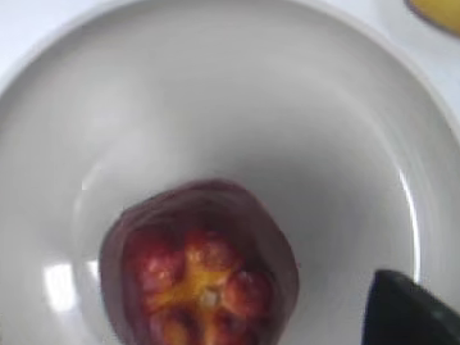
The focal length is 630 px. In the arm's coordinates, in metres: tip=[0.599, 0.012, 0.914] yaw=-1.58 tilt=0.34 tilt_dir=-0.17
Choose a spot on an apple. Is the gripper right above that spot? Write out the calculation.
Apple: at (199, 299)
Going straight down, the gripper lands at: (162, 256)
Error right in the picture ≈ 0.011 m
Error up in the picture ≈ -0.011 m
Picture right, in the arm's axes = (cos(yaw), sin(yaw)) = (cos(-1.58), sin(-1.58)) = (-0.009, -1.000)
Picture up, in the arm's axes = (-sin(yaw), cos(yaw)) = (1.000, -0.009)
Move = error right * picture right + error up * picture up = 0.011 * (-0.009, -1.000) + (-0.011) * (1.000, -0.009) = (-0.011, -0.011) m
New position = tip + move = (0.599, 0.012) + (-0.011, -0.011) = (0.588, 0.001) m
Distance to move = sqrt((-0.011)^2 + (-0.011)^2) = 0.016 m
Lined up (within 0.02 m)? 0.016 < 0.02, so yes
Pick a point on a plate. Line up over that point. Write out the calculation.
Plate: at (420, 157)
Going straight down, the gripper lands at: (162, 256)
Error right in the picture ≈ 0.113 m
Error up in the picture ≈ 0.029 m
Picture right, in the arm's axes = (cos(yaw), sin(yaw)) = (cos(-1.58), sin(-1.58)) = (-0.009, -1.000)
Picture up, in the arm's axes = (-sin(yaw), cos(yaw)) = (1.000, -0.009)
Move = error right * picture right + error up * picture up = 0.113 * (-0.009, -1.000) + 0.029 * (1.000, -0.009) = (0.028, -0.113) m
New position = tip + move = (0.599, 0.012) + (0.028, -0.113) = (0.627, -0.101) m
Distance to move = sqrt(0.028^2 + (-0.113)^2) = 0.116 m
Lined up before moving (within 0.02 m)? 0.116 >= 0.02, so no
